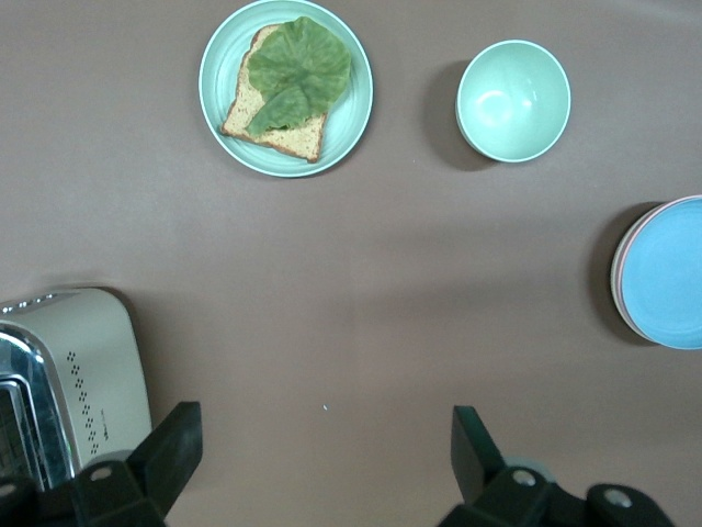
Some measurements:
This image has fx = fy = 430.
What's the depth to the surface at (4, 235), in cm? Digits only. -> 50.0
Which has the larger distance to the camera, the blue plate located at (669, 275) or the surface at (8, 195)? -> blue plate located at (669, 275)
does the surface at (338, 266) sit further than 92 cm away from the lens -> No.
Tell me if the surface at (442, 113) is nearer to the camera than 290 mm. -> No.
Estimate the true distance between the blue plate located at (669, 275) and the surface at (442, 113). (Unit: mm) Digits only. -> 379
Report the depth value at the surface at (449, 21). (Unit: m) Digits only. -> 0.515
